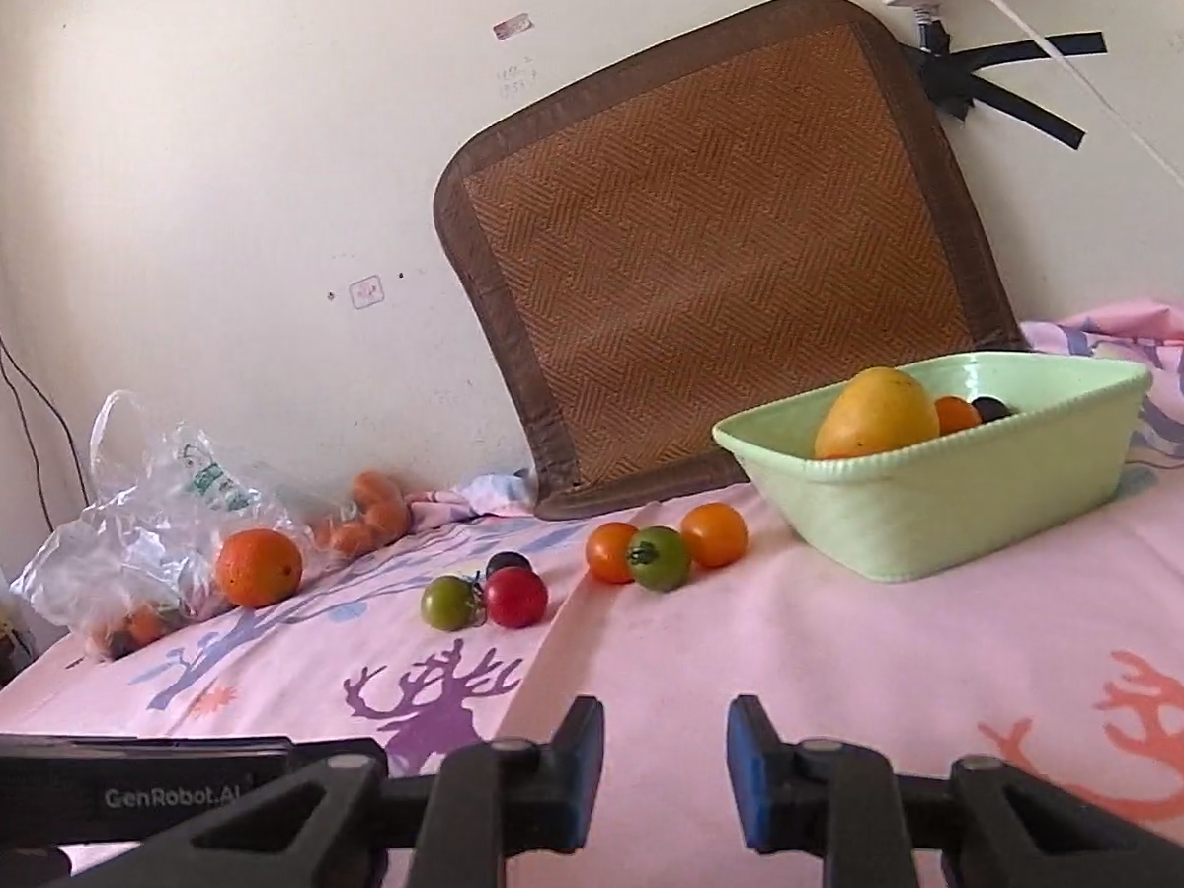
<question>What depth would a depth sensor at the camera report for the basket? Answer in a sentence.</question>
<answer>Judging by eye, the basket is 248 millimetres from the camera.</answer>
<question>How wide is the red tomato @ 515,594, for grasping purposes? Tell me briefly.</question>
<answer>Measured across, the red tomato @ 515,594 comes to 30 millimetres.</answer>
